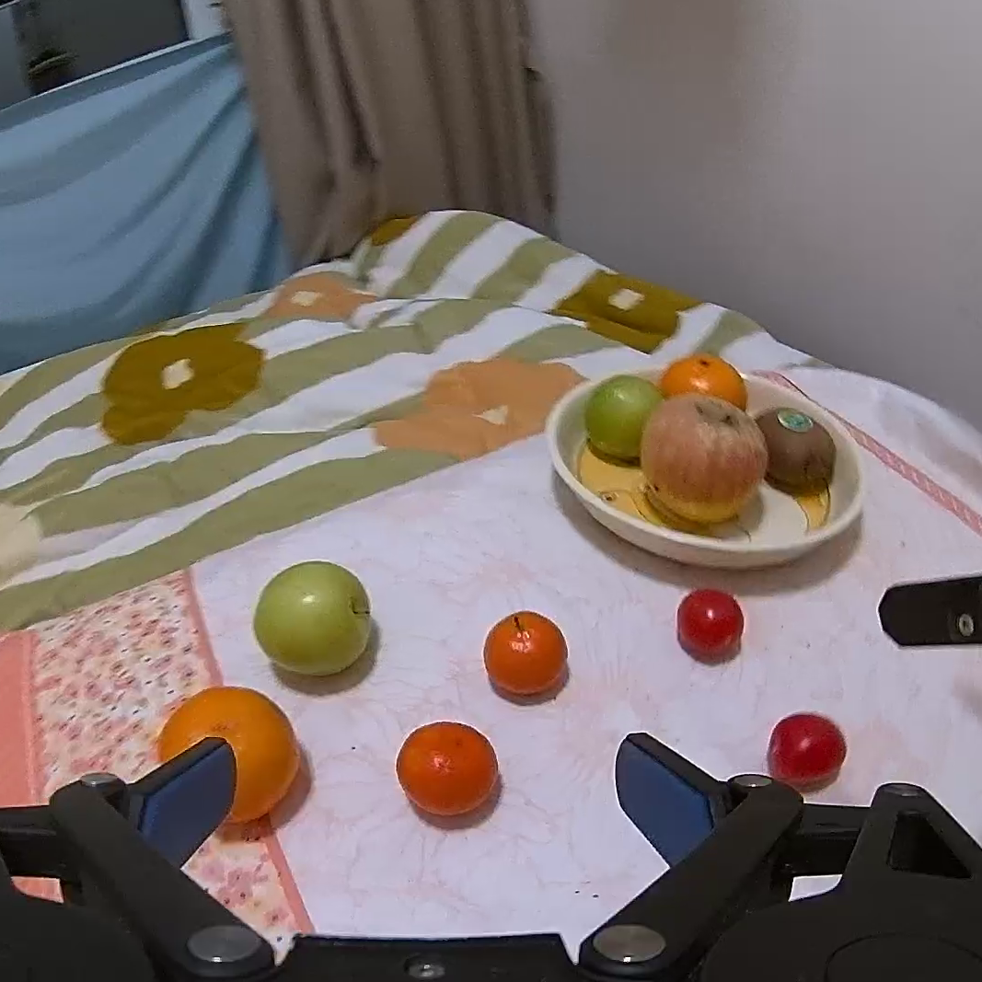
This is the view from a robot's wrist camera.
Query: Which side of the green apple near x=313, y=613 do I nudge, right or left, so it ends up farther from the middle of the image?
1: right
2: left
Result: 1
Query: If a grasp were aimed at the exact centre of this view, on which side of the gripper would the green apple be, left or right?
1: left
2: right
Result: 1
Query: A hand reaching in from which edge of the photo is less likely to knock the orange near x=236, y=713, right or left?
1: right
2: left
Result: 1
